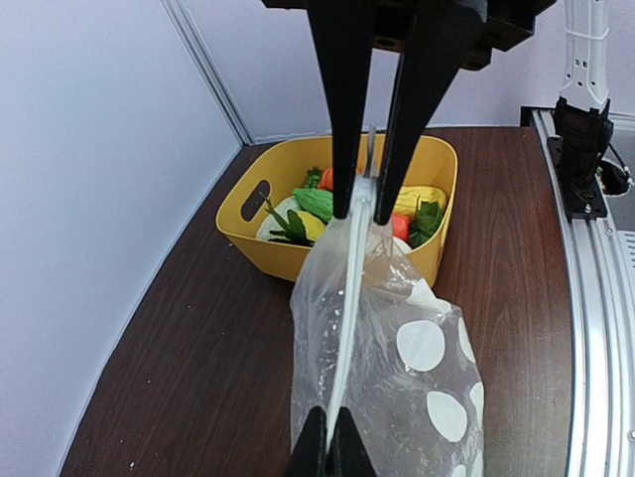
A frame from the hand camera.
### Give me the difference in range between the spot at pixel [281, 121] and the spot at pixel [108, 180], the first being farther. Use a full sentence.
Taking the spot at pixel [108, 180] as the reference, the spot at pixel [281, 121] is farther away by 27.2 centimeters.

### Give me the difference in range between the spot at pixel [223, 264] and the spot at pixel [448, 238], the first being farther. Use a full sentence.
Taking the spot at pixel [448, 238] as the reference, the spot at pixel [223, 264] is farther away by 11.6 centimeters.

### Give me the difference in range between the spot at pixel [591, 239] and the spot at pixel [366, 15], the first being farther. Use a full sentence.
Taking the spot at pixel [366, 15] as the reference, the spot at pixel [591, 239] is farther away by 29.0 centimeters.

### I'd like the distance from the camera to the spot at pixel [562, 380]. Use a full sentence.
The estimated depth of the spot at pixel [562, 380] from the camera is 27.8 centimeters.

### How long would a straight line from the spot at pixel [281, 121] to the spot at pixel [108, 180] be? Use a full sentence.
The Euclidean distance from the spot at pixel [281, 121] to the spot at pixel [108, 180] measures 44.9 centimeters.

